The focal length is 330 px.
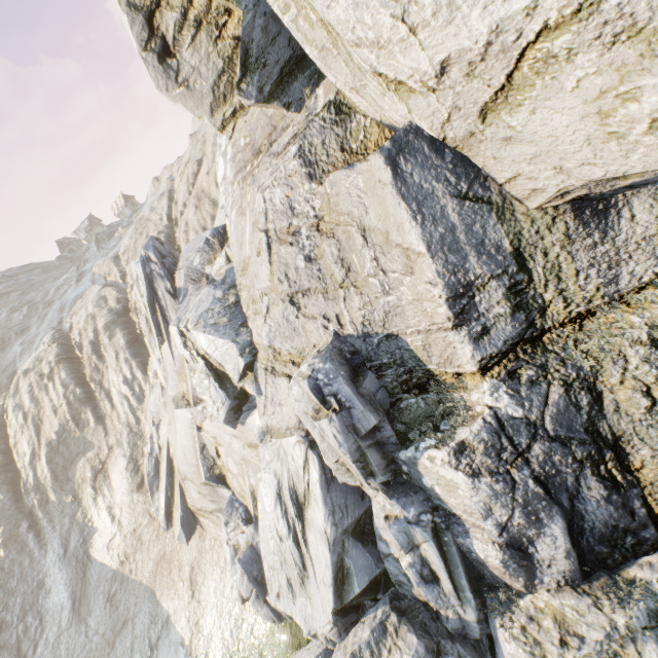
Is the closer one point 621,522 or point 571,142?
point 571,142

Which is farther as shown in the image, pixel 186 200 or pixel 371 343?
pixel 186 200

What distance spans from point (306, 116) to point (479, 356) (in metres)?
7.87

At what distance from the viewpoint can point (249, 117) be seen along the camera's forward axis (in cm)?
1137

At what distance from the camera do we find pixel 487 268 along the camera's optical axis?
22.4 feet

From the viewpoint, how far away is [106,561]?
71.1 feet

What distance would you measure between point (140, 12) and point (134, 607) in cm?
2729

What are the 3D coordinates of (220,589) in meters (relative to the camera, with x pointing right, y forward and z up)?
(-5.30, 16.08, -12.74)

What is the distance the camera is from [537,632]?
6938 mm

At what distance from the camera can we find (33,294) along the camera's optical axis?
63562mm

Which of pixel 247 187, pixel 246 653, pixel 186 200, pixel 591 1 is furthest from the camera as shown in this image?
pixel 186 200

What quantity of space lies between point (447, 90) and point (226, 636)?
21.0m

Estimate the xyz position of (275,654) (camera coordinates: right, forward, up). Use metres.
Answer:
(-2.10, 12.80, -12.66)

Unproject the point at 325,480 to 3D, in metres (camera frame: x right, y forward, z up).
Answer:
(-0.11, 10.21, -4.71)

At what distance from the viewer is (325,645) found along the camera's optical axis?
1029cm

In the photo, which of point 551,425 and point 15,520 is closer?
point 551,425

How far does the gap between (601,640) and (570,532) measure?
177cm

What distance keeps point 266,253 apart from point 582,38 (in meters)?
8.54

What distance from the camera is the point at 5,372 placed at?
135ft

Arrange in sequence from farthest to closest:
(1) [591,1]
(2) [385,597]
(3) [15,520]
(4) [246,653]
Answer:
(3) [15,520], (4) [246,653], (2) [385,597], (1) [591,1]

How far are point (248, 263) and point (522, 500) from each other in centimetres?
1070

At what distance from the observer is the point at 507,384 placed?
23.0 ft

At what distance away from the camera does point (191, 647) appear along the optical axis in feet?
51.0
